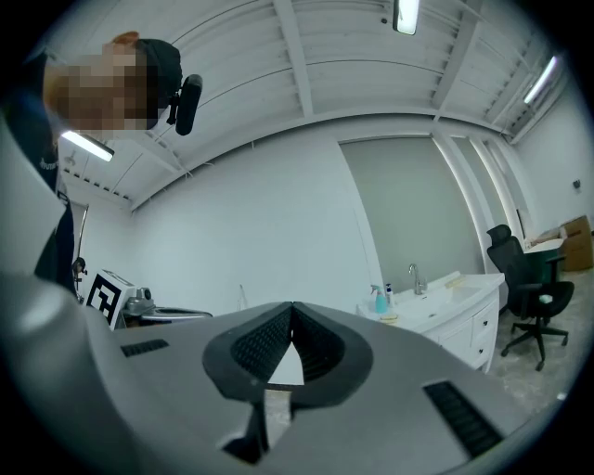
Is the spot at (x=216, y=150) in front of the spot at (x=329, y=216), as seen from the camera? (Y/N)
N

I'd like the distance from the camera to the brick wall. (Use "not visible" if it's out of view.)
not visible

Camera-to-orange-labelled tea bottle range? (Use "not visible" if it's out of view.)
not visible

i need the depth for the teal bottle
(Use "not visible" if it's out of view.)
82.6 centimeters.

The spot at (x=188, y=299) — depth?
Around 125.1 centimeters.

